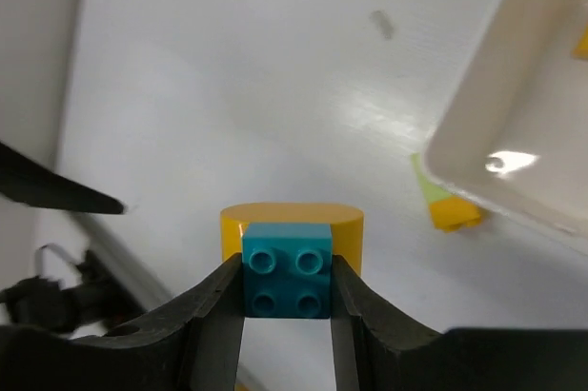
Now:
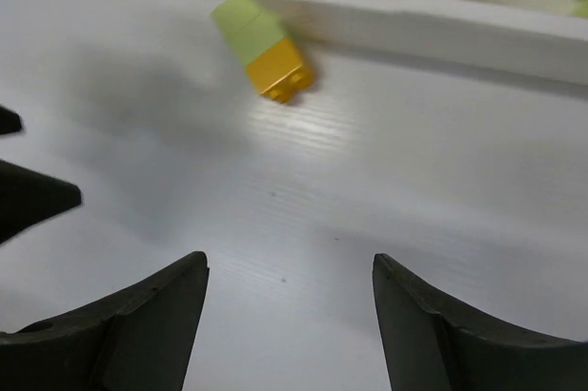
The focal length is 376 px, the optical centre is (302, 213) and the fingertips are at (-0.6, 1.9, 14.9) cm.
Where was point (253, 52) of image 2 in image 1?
[437, 195]
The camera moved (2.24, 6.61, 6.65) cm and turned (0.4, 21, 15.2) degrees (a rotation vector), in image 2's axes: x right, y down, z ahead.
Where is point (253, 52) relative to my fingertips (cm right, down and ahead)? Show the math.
Same point in image 1: (437, 195)
Lens distortion: small
With the camera's turn undone = (437, 195) rotated by (-0.4, -21, -15.2) degrees = (287, 183)
Shift in y = 183 − 52 = 131 px
Pixels from centre = 183 − 213 = -30 px
Depth = (focal length × move down − pixels from centre × move ahead) ÷ shift = (376 × 6.61 − (-30) × 6.65) ÷ 131 = (2485.36 − (-199.5)) ÷ 131 = 2684.86 ÷ 131 = 20.5 cm
Right of the camera = (x − centre x) × depth ÷ focal length = (253 − 302) × 20.5 ÷ 376 = -2.7 cm
Down from the camera = (y − centre y) × depth ÷ focal length = (52 − 213) × 20.5 ÷ 376 = -8.8 cm
Offset = (right, down, depth) − fingertips = (-2.7, -8.8, 20.5) − (-0.6, 1.9, 14.9) = (-2.1, -10.7, 5.6) cm
Would the fingertips close on that exact spot? no
